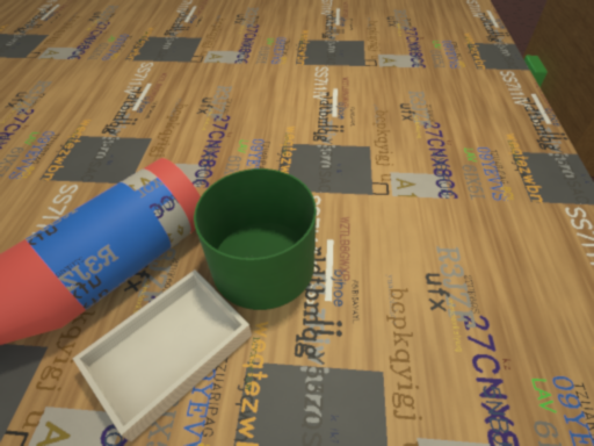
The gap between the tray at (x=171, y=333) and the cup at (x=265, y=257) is 4 mm.
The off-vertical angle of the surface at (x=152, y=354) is 90°.
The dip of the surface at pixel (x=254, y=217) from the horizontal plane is 88°.
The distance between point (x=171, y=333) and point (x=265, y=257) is 83 mm.
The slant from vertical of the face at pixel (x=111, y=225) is 58°.
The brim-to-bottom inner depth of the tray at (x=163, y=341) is 12 mm.
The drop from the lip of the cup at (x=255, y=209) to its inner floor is 53 mm.
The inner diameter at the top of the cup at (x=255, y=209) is 70 mm.
